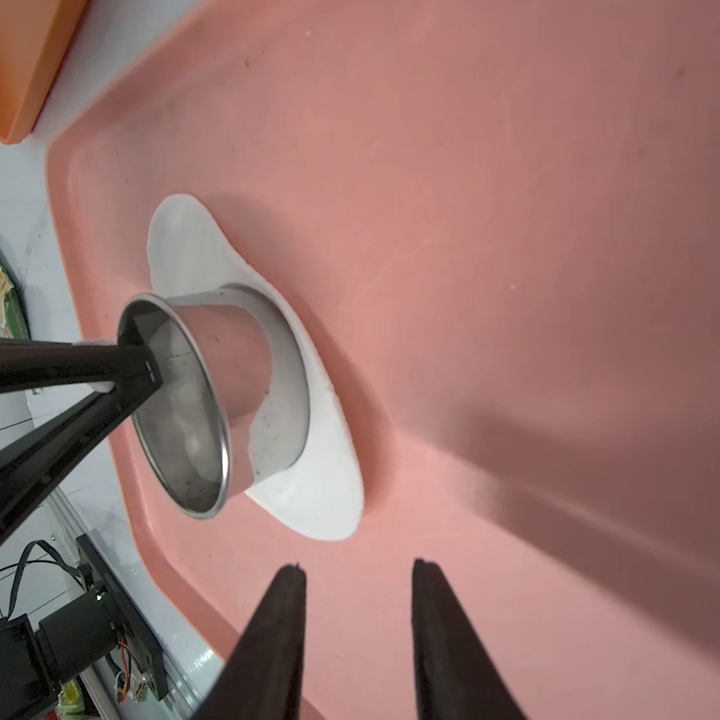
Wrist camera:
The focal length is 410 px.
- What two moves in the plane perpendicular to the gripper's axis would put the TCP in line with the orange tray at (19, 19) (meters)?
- 0.205 meters left; 0.144 meters up
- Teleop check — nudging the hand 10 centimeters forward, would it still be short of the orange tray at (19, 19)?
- yes
